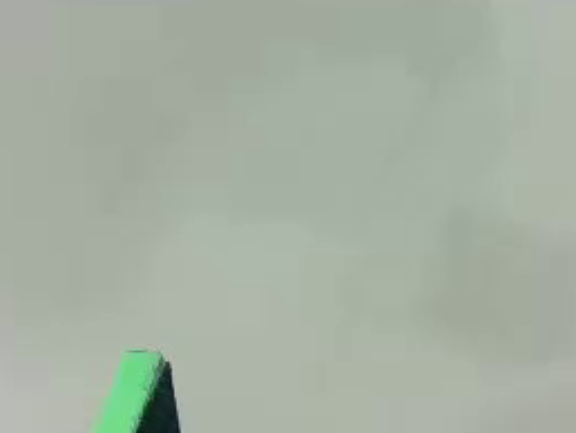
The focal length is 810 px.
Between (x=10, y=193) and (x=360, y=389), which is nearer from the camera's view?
(x=360, y=389)

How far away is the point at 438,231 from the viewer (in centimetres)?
27.5

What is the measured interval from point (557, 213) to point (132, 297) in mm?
154

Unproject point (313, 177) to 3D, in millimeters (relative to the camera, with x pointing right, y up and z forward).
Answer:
(9, 14, 282)

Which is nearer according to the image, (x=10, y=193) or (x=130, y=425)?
(x=130, y=425)

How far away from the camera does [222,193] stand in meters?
0.287

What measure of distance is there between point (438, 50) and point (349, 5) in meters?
0.036

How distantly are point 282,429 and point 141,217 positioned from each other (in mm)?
91

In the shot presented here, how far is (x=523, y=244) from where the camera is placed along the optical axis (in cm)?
27.0

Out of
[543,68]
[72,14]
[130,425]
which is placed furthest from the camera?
[72,14]

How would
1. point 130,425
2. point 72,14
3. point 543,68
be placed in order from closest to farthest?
point 130,425 → point 543,68 → point 72,14

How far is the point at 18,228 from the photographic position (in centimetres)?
29.9

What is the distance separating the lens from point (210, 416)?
11.27 inches

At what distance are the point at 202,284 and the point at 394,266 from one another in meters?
0.068

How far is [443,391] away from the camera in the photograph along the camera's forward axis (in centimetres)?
27.3

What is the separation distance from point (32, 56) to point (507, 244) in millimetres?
191

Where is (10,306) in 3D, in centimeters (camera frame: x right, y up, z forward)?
(-10.7, -3.5, 29.9)

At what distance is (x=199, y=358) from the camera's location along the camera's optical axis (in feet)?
0.942

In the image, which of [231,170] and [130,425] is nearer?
[130,425]

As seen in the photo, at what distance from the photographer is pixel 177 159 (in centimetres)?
29.0

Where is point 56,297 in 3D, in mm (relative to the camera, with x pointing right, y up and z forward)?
(-87, -31, 296)

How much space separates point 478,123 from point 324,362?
99mm

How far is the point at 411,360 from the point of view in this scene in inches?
10.84
